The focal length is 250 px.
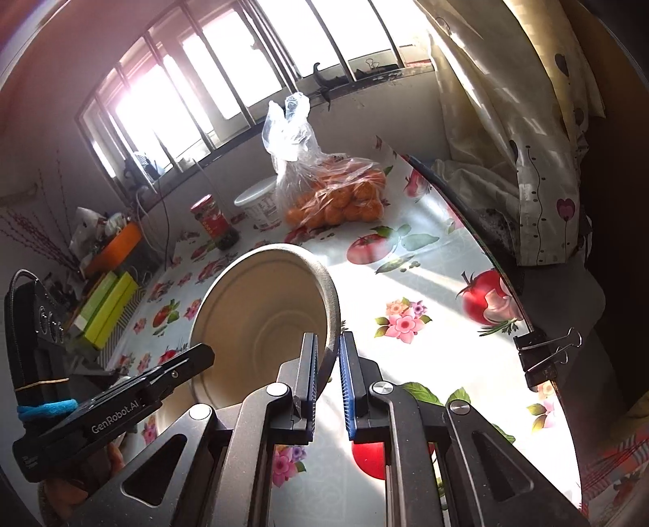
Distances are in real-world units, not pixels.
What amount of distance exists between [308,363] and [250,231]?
56.3 centimetres

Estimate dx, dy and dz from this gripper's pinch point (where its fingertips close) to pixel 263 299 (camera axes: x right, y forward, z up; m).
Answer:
(-0.048, 0.060, 0.018)

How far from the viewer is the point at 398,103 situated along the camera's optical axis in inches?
19.45

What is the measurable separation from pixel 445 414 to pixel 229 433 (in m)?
0.068

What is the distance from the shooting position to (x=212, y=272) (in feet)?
1.741

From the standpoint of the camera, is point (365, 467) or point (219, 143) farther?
point (219, 143)

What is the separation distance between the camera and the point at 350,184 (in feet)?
1.277

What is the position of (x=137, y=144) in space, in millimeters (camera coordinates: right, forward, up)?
(-651, 595, 458)

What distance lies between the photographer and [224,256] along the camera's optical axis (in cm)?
55.9

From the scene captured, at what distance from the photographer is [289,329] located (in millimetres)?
184

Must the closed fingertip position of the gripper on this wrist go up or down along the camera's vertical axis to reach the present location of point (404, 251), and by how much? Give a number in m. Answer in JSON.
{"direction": "up", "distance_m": 0.068}

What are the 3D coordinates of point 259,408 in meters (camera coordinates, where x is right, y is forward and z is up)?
(-0.020, 0.067, -0.041)

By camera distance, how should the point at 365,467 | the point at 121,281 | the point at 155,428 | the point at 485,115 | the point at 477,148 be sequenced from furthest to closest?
1. the point at 121,281
2. the point at 477,148
3. the point at 485,115
4. the point at 155,428
5. the point at 365,467

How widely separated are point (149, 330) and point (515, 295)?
0.682 m

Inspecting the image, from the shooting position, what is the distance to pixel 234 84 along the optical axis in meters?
0.478

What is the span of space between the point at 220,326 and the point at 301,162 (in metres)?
0.342

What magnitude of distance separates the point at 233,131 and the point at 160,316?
0.555 metres

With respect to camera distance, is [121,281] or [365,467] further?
[121,281]

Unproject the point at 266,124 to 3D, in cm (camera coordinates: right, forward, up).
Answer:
(-8.8, 32.5, 23.1)

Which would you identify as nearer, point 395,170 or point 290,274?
point 290,274

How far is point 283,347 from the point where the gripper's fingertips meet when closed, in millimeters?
63

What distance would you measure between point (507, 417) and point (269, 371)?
0.193 meters

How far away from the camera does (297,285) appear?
0.177m

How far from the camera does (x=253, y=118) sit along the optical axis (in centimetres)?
55.5

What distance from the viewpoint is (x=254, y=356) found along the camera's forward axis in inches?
7.26

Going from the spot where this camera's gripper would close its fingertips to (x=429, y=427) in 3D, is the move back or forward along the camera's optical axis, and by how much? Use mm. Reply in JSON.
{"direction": "back", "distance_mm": 67}

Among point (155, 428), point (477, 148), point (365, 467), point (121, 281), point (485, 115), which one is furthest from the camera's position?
point (121, 281)
